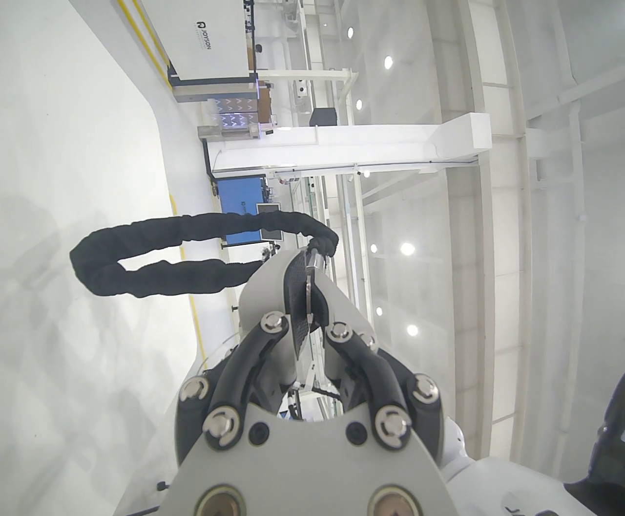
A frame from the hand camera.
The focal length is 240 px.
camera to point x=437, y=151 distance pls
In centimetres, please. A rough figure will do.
470
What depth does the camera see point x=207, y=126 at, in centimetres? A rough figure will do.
382
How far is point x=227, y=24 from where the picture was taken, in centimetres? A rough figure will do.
212
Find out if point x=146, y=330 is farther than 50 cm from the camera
No.
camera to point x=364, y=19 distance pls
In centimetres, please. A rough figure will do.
612
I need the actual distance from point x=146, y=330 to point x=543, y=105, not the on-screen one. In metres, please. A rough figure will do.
7.31
